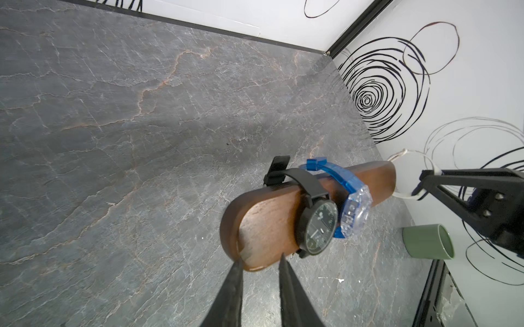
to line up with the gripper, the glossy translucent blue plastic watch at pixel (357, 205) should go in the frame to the left.
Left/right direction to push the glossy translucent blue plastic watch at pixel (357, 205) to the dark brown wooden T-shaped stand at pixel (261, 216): left.
